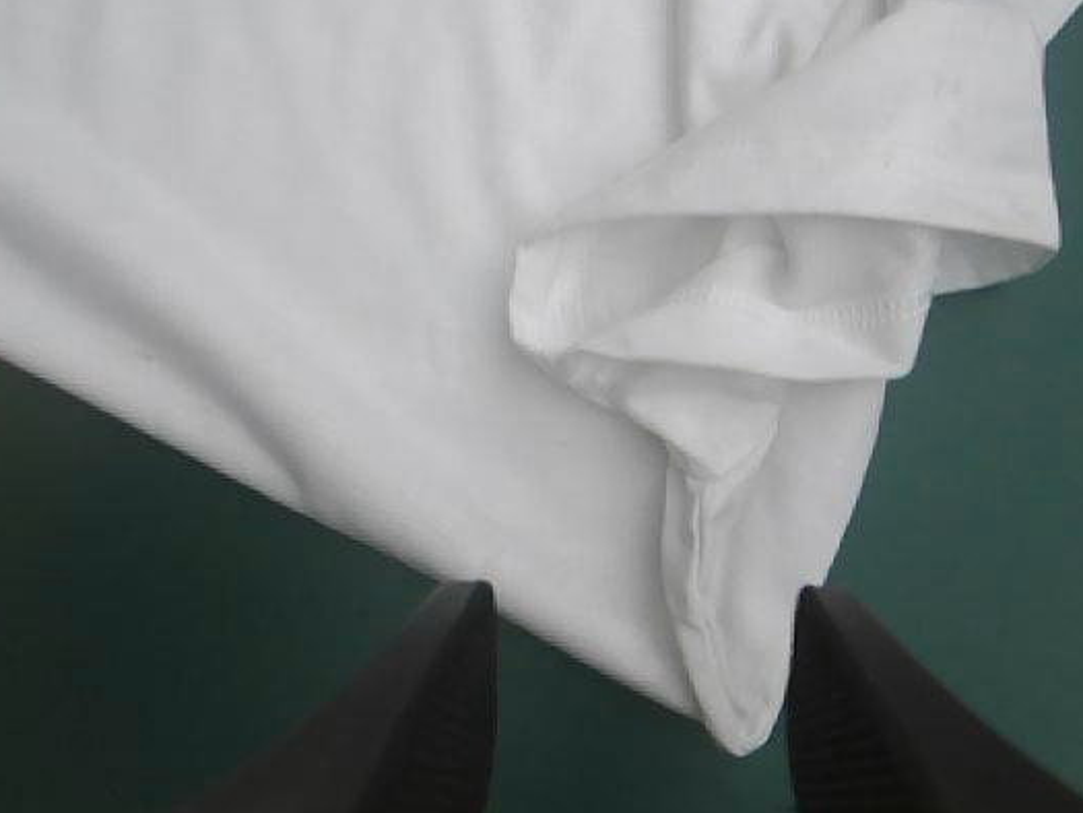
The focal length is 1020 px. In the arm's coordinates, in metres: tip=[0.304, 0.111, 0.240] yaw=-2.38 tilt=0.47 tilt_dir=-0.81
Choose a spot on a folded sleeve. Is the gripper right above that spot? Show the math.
Folded sleeve: at (799, 294)
Going straight down, the gripper lands at: (632, 571)
Error right in the image ≈ 0.043 m
Error up in the image ≈ 0.074 m
Image right, in the arm's axes = (cos(yaw), sin(yaw)) = (cos(-2.38), sin(-2.38)) = (-0.724, -0.690)
Image up, in the arm's axes = (-sin(yaw), cos(yaw)) = (0.690, -0.724)
Move = error right × image right + error up × image up = 0.043 × (-0.724, -0.690) + 0.074 × (0.690, -0.724) = (0.020, -0.083) m
Target = tip + move = (0.304, 0.111) + (0.020, -0.083) = (0.324, 0.028) m
Distance to move = √(0.020² + (-0.083)²) = 0.085 m
Lined up (within 0.02 m)? 0.085 ≥ 0.02, so no
